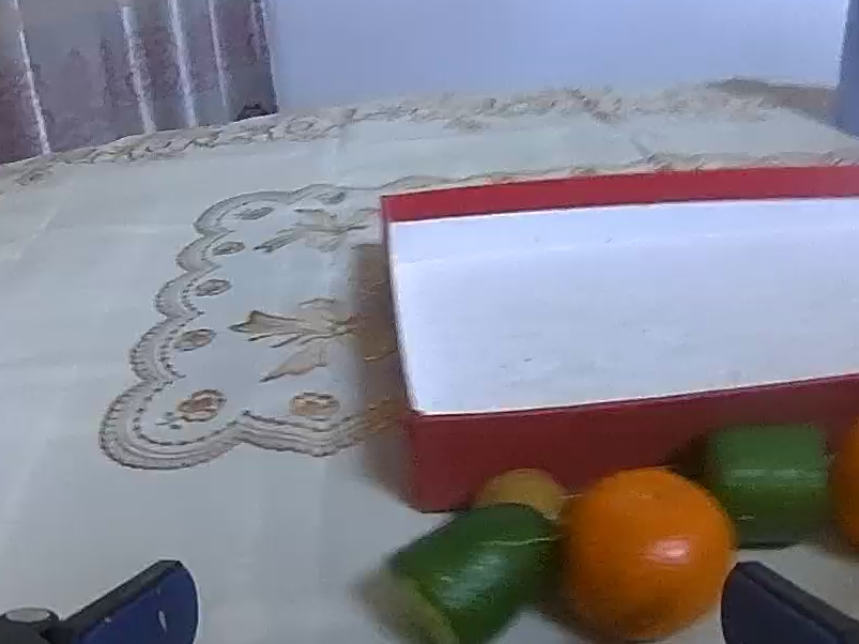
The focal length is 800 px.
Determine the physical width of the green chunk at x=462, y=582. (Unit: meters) The green chunk at x=462, y=582: about 0.027 m.
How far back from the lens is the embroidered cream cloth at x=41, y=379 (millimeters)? Close to 308 mm.
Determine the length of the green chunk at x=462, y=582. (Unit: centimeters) 4.0 cm or so.
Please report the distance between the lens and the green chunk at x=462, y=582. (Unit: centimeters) Depth: 17.2 cm.
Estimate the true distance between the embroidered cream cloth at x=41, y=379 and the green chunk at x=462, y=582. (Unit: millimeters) About 230 mm apart.
